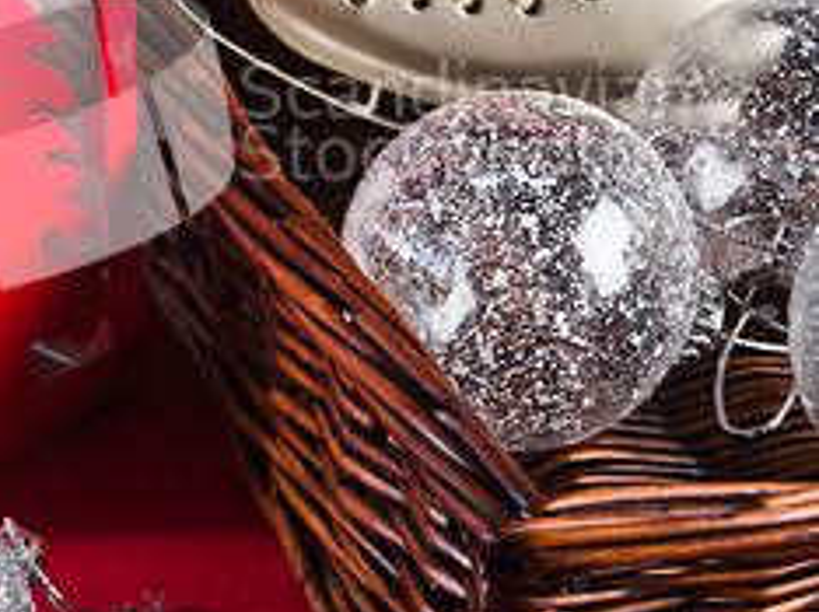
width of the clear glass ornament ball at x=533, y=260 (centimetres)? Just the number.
8
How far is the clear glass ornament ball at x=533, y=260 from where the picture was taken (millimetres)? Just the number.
698
